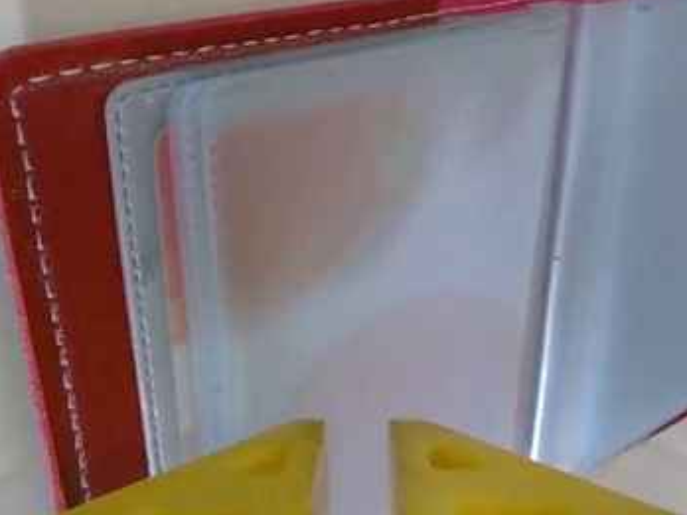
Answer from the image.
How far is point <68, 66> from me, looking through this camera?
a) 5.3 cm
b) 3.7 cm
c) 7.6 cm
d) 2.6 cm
c)
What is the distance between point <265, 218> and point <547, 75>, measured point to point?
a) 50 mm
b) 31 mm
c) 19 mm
a)
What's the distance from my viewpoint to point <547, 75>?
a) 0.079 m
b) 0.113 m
b)
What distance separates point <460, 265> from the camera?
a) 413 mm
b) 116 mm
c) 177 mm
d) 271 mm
b)
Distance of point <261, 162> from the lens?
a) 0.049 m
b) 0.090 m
b)
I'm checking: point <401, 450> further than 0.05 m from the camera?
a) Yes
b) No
a)
